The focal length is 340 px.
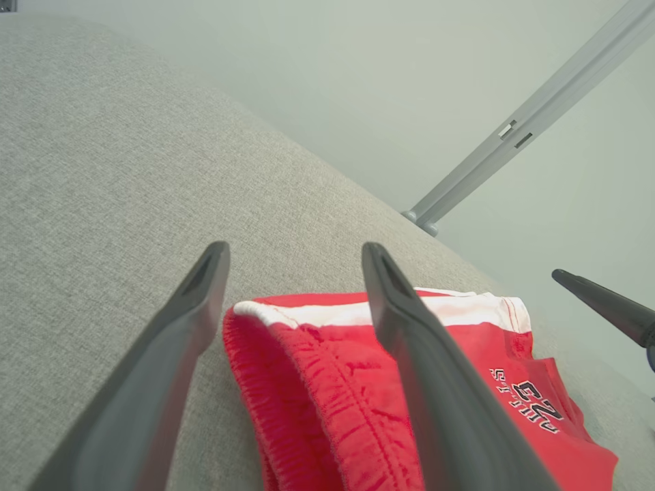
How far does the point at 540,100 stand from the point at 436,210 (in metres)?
0.263

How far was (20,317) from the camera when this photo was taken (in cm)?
12.0

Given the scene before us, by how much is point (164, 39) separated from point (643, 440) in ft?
2.961

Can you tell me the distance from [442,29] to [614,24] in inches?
9.81

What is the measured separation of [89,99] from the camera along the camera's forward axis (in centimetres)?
21.5

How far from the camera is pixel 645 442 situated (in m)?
0.396

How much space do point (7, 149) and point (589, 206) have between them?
882mm

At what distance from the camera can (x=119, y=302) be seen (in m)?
0.146

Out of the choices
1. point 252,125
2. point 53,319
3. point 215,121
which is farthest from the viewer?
point 252,125

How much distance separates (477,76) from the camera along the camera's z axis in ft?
1.895

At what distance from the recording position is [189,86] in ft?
1.021

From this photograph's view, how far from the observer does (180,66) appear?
1.087 feet

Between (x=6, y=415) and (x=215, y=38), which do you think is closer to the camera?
(x=6, y=415)

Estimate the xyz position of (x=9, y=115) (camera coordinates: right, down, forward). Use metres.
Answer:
(-0.189, -0.078, 0.169)

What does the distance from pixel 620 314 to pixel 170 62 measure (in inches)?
17.90

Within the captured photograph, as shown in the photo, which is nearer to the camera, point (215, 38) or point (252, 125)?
point (252, 125)

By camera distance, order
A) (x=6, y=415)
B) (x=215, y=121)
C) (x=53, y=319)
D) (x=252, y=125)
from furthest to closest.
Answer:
1. (x=252, y=125)
2. (x=215, y=121)
3. (x=53, y=319)
4. (x=6, y=415)

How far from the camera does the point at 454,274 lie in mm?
381

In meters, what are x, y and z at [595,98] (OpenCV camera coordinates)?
(0.448, -0.246, 0.588)

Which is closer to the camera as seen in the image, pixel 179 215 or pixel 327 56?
pixel 179 215

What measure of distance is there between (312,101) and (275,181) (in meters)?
0.403

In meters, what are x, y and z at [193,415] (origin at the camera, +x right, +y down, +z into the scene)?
(-0.058, 0.074, 0.140)

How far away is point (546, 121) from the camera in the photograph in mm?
617
